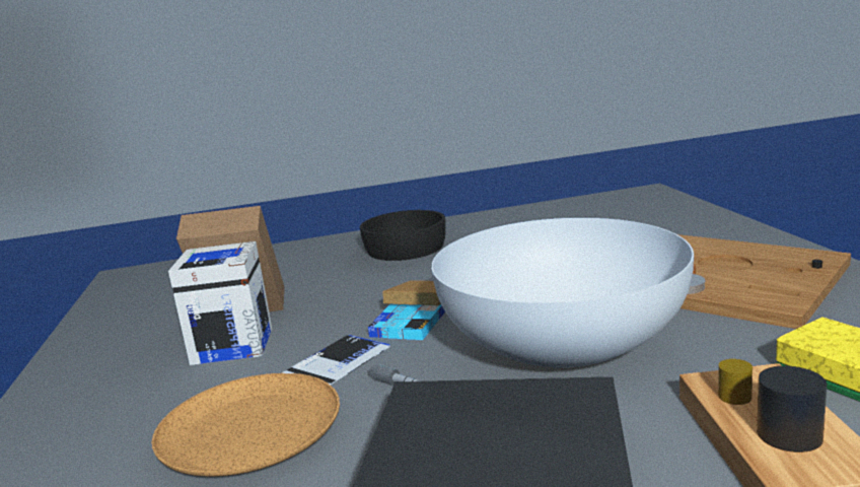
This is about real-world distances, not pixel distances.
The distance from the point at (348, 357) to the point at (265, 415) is 10.5 centimetres.
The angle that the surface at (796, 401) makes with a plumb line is 0 deg.
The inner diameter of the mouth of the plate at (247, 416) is 13.0 centimetres.
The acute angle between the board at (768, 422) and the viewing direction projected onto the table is 0 deg.
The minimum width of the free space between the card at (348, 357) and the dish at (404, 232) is 20.8 centimetres.
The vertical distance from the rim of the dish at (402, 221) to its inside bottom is 3.2 centimetres.
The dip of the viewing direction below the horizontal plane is 17 deg.
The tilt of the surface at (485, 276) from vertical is 31 deg.
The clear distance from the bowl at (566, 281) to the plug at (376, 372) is 4.9 centimetres.
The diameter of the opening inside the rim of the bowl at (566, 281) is 20.3 centimetres.
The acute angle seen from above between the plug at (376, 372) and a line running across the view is 39 deg.
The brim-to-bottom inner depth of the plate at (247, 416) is 1.0 centimetres.
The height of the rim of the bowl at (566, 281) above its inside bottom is 7.7 centimetres.
